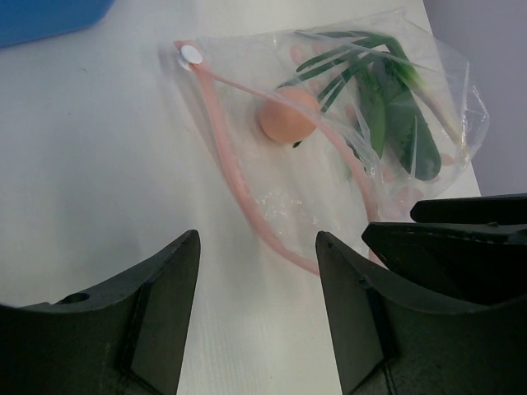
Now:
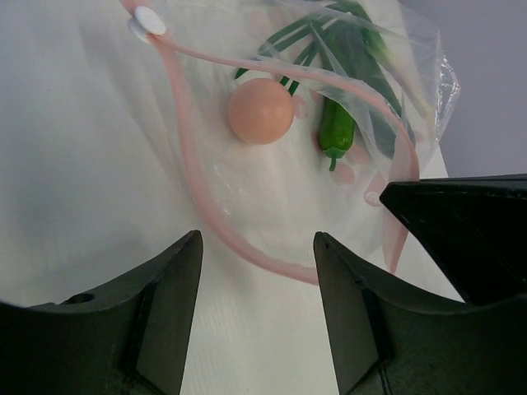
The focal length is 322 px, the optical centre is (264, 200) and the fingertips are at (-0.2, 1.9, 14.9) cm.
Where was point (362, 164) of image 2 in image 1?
[389, 177]
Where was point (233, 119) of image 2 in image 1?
[264, 123]
